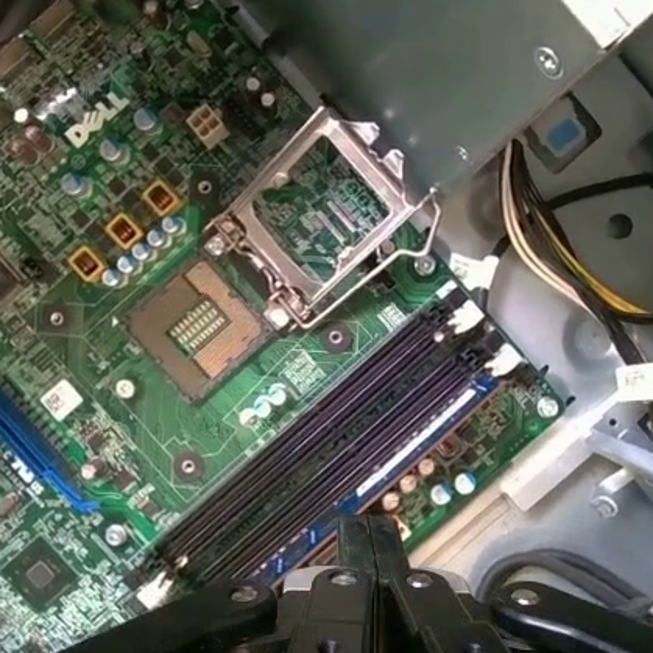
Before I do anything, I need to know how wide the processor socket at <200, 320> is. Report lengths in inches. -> 1.5
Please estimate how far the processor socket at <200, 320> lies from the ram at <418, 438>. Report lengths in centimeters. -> 9.1
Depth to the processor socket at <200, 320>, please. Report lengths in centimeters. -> 23.2
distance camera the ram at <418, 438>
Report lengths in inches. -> 8.4
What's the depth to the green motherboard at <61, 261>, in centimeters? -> 23.1
